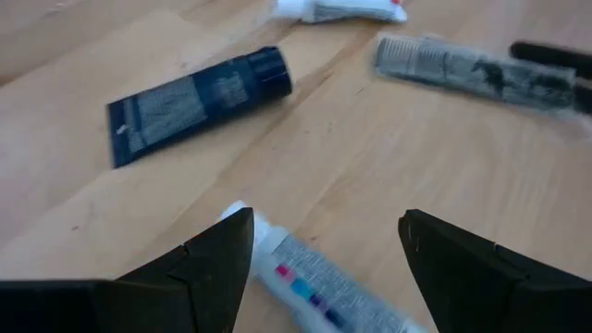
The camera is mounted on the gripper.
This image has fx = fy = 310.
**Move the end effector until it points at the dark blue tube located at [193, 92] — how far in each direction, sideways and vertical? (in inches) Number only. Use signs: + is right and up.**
[-2.7, 1.4]

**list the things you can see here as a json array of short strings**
["wooden surface", "black gripper fingers", "dark blue tube", "pale item with pink and blue marks", "grey printed item with a dark end", "white item at the top edge"]

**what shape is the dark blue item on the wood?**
long and tube-like, flatter at one end

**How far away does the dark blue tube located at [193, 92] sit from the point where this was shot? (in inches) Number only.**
6.7

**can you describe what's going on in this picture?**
a black two-fingered gripper is reaching in from the bottom over a light wooden surface. a few small items are scattered around, including a dark blue tube-like one, a pale one with pink and blue marks near the left finger, and some blurrier ones toward the top. the whole shot is a bit soft and out of focus.

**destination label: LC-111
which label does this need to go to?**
it needs to go to LC-111.

